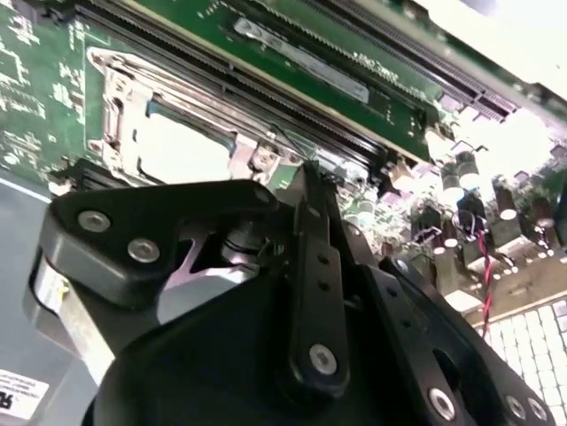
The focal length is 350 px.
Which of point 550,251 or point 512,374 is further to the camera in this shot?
point 550,251

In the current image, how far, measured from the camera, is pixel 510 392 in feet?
0.26

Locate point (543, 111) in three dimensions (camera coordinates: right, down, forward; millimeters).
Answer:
(93, -35, 124)

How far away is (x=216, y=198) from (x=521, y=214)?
0.14 metres

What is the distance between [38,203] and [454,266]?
25.0 centimetres

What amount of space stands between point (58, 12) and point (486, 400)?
0.567 feet

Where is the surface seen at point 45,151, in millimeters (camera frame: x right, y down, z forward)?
(-137, -35, 202)

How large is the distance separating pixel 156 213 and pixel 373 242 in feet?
0.46

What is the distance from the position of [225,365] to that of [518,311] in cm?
14.9

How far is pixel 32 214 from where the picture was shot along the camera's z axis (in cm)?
21.8

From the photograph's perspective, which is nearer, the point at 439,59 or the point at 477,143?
the point at 439,59

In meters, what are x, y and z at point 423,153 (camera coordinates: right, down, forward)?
(0.046, -0.019, 0.114)

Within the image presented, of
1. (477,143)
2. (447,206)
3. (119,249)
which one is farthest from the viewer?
(447,206)

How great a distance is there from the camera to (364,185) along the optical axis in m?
0.17

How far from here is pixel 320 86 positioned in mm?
109

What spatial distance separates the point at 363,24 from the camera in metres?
0.11

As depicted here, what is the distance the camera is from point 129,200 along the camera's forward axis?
0.08m

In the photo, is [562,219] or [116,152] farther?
[116,152]

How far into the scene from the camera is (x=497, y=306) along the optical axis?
16.5 cm

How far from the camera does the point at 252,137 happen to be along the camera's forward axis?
156 mm

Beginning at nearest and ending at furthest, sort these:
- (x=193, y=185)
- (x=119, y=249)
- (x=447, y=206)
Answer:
(x=119, y=249), (x=193, y=185), (x=447, y=206)

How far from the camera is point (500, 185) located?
0.15m

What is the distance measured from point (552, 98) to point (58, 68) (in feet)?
0.65
